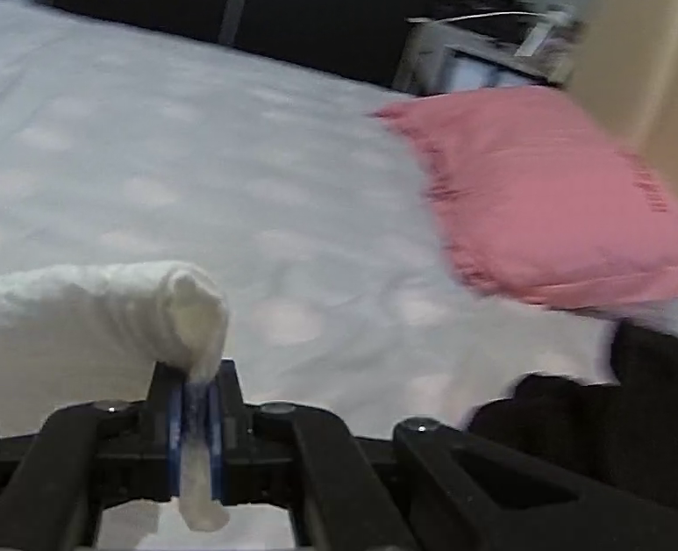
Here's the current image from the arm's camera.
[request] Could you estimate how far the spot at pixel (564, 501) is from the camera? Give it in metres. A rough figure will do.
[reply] about 0.08 metres
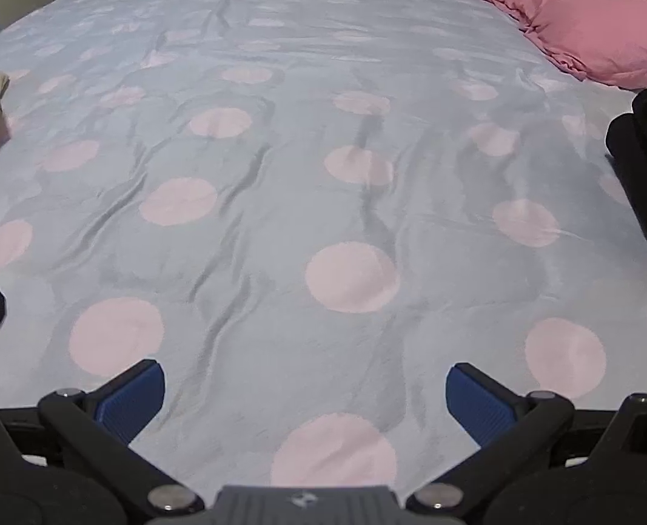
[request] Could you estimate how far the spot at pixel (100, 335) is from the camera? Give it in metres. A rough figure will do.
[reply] about 0.29 metres
